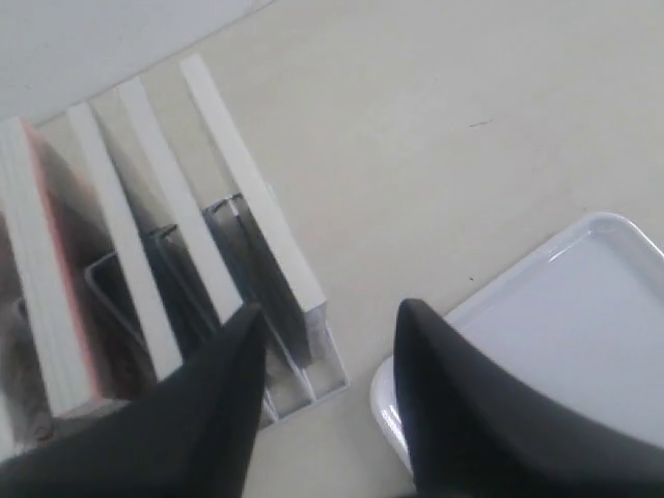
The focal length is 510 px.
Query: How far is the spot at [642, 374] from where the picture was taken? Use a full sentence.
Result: The spot at [642, 374] appears at a camera distance of 385 millimetres.
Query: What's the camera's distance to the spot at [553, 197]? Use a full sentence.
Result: The distance between the lens and the spot at [553, 197] is 440 millimetres.
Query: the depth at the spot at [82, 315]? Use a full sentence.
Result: The spot at [82, 315] sits 224 millimetres from the camera.
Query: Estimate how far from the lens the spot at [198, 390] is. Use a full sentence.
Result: The spot at [198, 390] appears at a camera distance of 76 millimetres.
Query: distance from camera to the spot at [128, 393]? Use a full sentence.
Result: The spot at [128, 393] appears at a camera distance of 235 millimetres.
